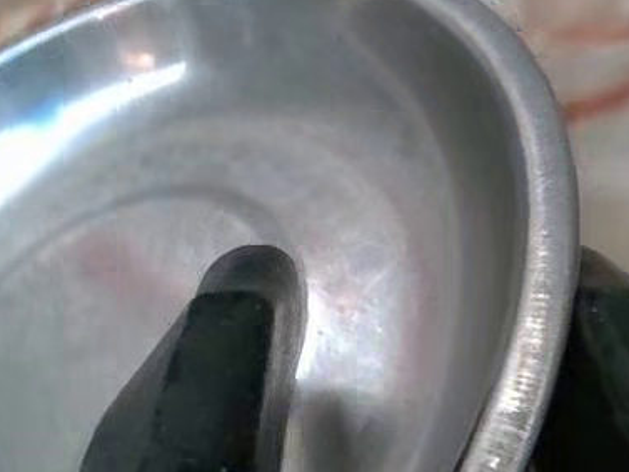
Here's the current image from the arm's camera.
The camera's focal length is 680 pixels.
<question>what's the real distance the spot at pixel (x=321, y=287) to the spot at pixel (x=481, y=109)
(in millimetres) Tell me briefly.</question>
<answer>Around 46 millimeters, point to point.</answer>
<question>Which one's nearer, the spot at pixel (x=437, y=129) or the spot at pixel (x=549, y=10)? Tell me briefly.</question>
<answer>I'd say the spot at pixel (x=437, y=129).</answer>
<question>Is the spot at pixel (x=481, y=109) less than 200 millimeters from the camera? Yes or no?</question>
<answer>Yes.</answer>
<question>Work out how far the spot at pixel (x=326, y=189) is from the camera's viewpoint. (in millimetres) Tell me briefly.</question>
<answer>The spot at pixel (x=326, y=189) sits about 150 millimeters away.</answer>
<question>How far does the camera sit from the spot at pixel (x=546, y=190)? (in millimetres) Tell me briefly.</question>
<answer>About 87 millimeters.</answer>
